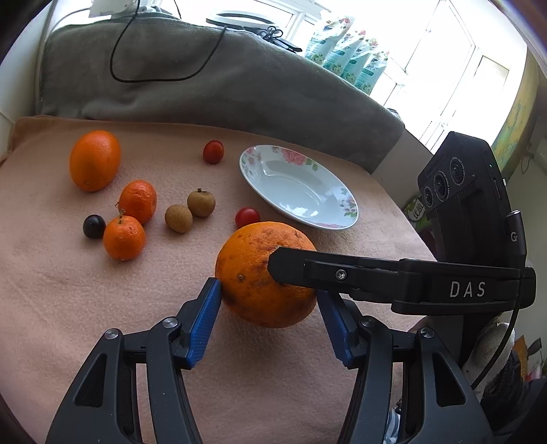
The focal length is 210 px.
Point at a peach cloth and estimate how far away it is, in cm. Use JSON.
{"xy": [261, 384], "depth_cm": 11.6}
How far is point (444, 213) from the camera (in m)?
0.109
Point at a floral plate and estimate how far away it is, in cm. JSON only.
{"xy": [299, 187], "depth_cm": 31.4}
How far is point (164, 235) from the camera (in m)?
0.174
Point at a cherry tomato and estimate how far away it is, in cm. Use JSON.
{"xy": [213, 151], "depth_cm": 26.6}
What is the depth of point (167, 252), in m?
0.164
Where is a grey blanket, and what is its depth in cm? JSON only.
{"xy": [255, 87], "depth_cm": 28.3}
